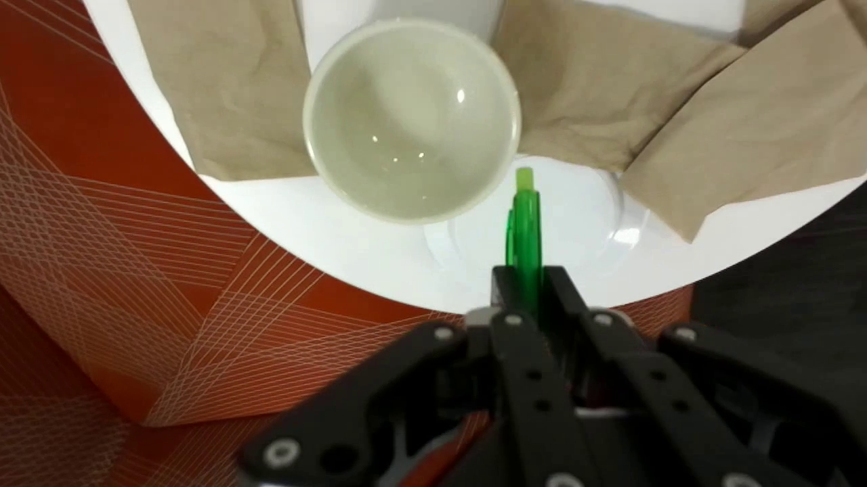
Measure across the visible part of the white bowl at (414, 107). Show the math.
True size ≈ 12.9 cm
Opposite edges: (303, 121), (520, 121)
Size in the image = 520 - 303 = 217 px
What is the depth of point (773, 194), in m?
0.380
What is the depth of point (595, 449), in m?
0.087
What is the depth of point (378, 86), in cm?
33.2
